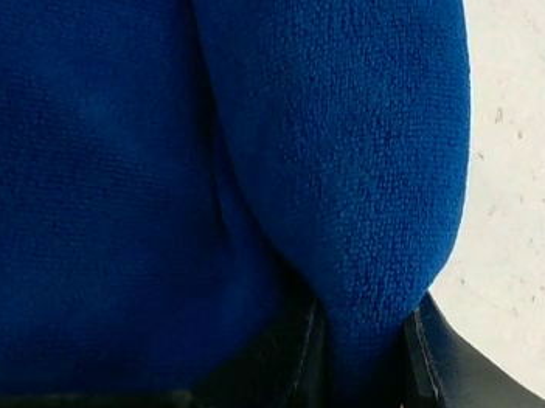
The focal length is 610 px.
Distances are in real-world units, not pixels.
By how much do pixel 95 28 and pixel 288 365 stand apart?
88 millimetres

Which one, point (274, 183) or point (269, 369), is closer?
point (269, 369)

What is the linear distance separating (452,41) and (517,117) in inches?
5.08

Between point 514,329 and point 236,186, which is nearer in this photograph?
point 236,186

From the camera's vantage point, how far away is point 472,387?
79 millimetres

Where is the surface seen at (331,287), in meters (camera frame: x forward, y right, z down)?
(0.117, 0.011, 0.016)

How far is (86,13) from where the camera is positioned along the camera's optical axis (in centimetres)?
13.9

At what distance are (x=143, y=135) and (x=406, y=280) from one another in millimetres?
66

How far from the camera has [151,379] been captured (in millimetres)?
138

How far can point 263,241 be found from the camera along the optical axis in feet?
0.444

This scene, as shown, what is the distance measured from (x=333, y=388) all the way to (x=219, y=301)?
0.036 m

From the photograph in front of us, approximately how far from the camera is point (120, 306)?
0.137 m

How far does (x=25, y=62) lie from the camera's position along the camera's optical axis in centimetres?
13.3

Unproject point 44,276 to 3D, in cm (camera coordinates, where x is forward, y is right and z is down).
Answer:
(13.1, -4.5, 1.5)

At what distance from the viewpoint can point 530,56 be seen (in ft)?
0.804

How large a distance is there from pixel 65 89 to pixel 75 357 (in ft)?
0.183

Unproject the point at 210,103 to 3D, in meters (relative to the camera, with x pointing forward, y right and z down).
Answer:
(0.148, -0.014, -0.024)

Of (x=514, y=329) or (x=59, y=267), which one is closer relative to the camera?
(x=59, y=267)

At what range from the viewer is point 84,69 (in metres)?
0.139

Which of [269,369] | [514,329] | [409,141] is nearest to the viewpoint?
[269,369]

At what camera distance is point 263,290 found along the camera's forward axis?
135 mm

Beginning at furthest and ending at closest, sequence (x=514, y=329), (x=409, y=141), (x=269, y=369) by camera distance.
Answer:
(x=514, y=329) → (x=409, y=141) → (x=269, y=369)

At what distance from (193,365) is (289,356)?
0.049m
